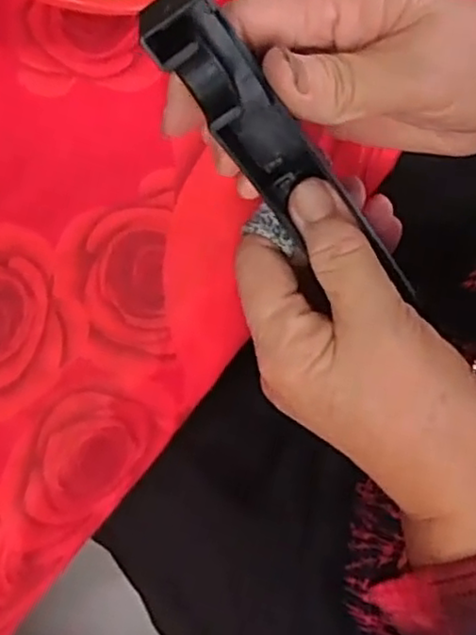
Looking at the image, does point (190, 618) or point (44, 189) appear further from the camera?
point (190, 618)

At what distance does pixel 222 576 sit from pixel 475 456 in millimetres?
224

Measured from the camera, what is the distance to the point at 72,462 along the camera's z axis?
1.095ft

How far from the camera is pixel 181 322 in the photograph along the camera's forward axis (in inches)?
13.71

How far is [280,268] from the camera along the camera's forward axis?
0.254 meters

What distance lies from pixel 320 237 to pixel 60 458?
172 millimetres

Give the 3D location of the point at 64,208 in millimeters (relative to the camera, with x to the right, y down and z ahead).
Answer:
(-93, -59, 358)

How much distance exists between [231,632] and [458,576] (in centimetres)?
21.6

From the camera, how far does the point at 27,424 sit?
1.082 ft

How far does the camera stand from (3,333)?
340 millimetres

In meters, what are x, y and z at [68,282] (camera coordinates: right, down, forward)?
(-0.087, -0.019, 0.348)

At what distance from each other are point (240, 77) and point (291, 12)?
28 millimetres

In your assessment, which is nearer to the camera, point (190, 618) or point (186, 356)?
point (186, 356)

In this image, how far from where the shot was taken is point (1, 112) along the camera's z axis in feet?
1.221

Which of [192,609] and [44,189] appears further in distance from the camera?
[192,609]

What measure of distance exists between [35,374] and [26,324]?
0.026m

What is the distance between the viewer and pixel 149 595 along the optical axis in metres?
0.427

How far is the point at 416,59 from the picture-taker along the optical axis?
218 millimetres

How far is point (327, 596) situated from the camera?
40.2 centimetres

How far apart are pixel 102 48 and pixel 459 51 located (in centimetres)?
23.3

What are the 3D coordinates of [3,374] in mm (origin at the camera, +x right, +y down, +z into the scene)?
(-115, 26, 336)
